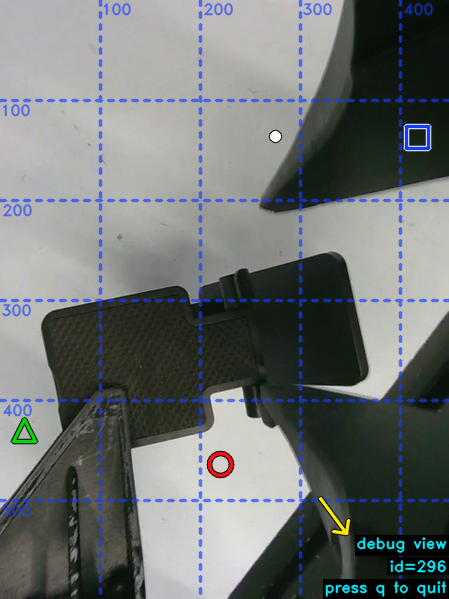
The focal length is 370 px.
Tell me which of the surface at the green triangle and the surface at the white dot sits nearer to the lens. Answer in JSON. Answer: {"answer": "surface at the white dot"}
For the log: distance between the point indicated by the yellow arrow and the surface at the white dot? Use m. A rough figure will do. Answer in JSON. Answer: {"answer_m": 0.25}
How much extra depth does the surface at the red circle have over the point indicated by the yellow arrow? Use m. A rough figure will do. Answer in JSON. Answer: {"answer_m": 0.26}
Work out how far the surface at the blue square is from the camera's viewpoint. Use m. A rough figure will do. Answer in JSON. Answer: {"answer_m": 0.08}
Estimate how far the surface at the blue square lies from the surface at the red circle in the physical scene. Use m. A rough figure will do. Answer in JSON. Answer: {"answer_m": 0.32}
